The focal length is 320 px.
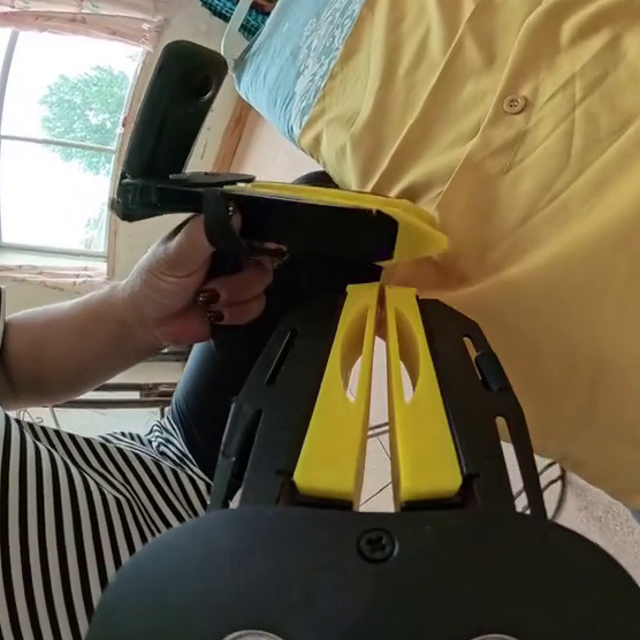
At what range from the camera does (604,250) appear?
4.97 inches

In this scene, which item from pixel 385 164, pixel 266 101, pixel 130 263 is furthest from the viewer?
pixel 130 263

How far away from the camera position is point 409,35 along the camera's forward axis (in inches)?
10.11

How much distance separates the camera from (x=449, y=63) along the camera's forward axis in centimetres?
20.9

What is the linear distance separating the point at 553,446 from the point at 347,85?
43.4 cm

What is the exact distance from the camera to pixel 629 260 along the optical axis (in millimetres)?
115

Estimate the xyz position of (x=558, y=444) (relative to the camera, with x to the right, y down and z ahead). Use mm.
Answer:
(141, 80, 153)

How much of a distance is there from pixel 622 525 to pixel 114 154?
14.093 ft

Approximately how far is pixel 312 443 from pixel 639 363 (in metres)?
0.17

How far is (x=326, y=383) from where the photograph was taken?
82mm

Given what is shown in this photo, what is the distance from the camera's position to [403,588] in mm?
40

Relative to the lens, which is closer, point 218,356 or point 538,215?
point 538,215

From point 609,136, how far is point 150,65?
356.6 centimetres

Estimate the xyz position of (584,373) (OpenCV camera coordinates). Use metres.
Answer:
(0.145, 0.033, 0.139)

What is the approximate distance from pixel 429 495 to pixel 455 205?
0.21 metres

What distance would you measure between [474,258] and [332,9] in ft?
1.88

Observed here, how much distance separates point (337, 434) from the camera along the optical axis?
71 mm

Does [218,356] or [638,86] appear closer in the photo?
[638,86]

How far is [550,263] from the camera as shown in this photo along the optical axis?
154mm

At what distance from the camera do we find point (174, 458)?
342 millimetres

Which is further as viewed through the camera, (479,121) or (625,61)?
(479,121)

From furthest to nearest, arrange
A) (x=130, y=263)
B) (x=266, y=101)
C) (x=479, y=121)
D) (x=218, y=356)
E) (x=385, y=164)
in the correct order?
(x=130, y=263) > (x=266, y=101) > (x=218, y=356) > (x=385, y=164) > (x=479, y=121)

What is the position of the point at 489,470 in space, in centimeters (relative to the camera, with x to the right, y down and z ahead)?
(3.5, 3.3, 5.8)
